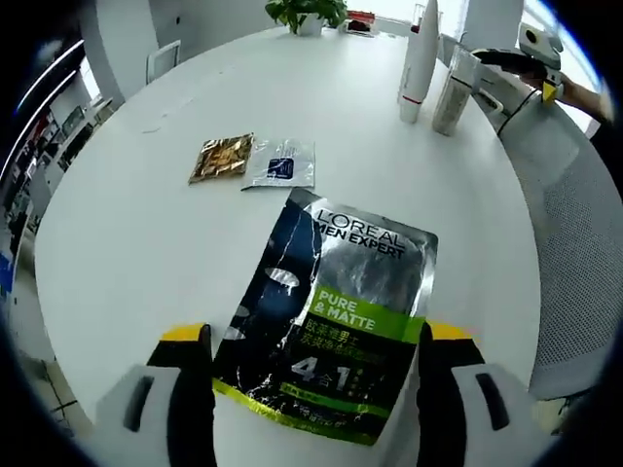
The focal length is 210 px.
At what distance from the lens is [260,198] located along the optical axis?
0.16 m

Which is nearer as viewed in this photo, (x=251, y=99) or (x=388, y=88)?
(x=251, y=99)

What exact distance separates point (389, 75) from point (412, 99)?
0.22 m

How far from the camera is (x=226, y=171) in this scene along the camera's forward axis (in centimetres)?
17.5

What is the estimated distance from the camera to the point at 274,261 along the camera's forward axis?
0.13 metres

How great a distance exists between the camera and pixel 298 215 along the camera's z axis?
0.489 ft

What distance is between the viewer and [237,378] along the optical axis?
98 millimetres

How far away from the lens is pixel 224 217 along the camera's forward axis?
0.504 feet

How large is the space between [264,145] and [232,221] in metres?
0.09

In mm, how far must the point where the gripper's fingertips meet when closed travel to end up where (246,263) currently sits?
56

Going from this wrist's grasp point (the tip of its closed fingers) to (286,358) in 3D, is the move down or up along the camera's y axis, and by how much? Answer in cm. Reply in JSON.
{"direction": "down", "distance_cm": 2.4}

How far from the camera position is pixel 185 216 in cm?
15.5

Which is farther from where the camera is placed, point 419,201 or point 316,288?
point 419,201

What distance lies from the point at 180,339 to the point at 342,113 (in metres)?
0.27

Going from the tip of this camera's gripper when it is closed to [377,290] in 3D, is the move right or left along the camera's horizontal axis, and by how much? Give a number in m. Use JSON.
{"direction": "right", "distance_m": 0.041}

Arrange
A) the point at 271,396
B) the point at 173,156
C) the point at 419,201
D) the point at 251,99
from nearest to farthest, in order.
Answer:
the point at 271,396 < the point at 419,201 < the point at 173,156 < the point at 251,99

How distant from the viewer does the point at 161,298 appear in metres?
0.12

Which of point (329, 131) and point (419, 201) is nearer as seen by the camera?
point (419, 201)

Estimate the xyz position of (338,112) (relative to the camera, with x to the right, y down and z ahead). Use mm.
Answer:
(27, -150, 224)

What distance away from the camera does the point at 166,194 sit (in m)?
0.17

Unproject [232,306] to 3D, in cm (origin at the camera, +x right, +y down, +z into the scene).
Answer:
(-5.6, 4.9, 12.2)

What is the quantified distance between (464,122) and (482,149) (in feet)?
0.24

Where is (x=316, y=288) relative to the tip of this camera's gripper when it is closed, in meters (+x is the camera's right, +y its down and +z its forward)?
(0.003, -0.016, 0.001)

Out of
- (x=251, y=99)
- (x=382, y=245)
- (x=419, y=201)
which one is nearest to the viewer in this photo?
(x=382, y=245)

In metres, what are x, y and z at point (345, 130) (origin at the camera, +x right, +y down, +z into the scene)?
(0.031, -0.111, 0.204)

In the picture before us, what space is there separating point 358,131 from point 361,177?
71 mm

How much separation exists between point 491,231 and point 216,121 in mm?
348
